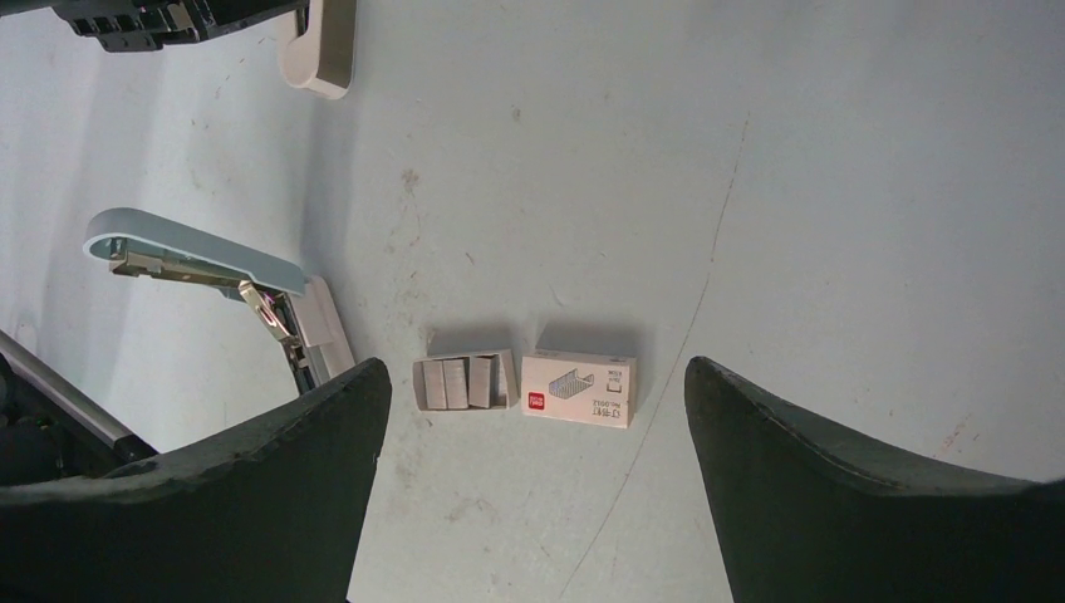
[request] Could you tell me the width of the white box, in centimetres?
[reply] 3.2 centimeters
[request] What size is the white box along its longest edge, in centimetres?
[reply] About 5.6 centimeters, I think.
